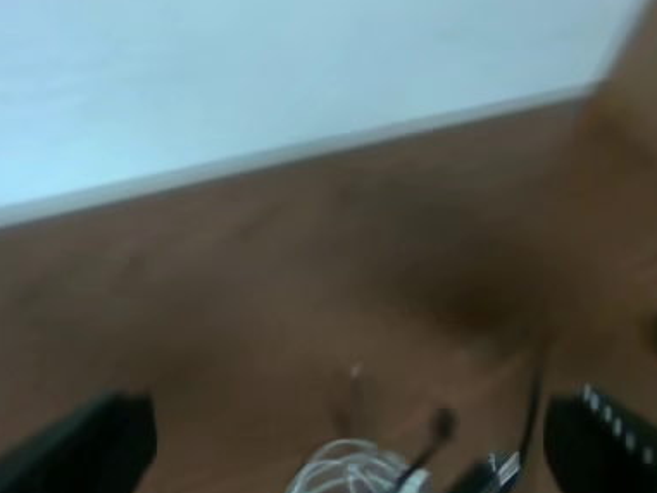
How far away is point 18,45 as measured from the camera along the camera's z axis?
17.34 inches

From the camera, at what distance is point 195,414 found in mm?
452

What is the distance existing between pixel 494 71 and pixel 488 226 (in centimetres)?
24.6

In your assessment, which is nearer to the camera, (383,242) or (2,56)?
(2,56)

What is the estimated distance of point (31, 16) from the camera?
42.8 centimetres

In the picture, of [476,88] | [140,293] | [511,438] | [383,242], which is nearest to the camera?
[511,438]

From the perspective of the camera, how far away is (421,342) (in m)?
0.53

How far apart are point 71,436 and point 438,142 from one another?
70.6cm

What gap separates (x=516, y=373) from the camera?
0.53m

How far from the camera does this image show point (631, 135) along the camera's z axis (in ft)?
2.75

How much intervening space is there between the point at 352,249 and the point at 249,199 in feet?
0.41

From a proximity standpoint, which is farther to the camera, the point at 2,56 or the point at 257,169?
the point at 257,169

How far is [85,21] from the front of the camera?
45.0cm

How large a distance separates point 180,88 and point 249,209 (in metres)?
0.14

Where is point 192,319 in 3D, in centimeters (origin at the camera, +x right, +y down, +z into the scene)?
(-12.0, 6.5, 50.7)

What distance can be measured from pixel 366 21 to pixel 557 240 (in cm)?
33.6

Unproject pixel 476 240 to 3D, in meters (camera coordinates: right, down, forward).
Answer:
(0.169, -0.007, 0.632)

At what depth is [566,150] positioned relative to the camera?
78.1 centimetres

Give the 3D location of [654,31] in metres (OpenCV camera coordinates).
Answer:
(0.499, -0.329, 0.816)

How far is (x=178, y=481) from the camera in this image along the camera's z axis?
418 millimetres

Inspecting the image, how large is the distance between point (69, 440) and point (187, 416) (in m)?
0.39

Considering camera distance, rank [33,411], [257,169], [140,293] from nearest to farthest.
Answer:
1. [33,411]
2. [140,293]
3. [257,169]
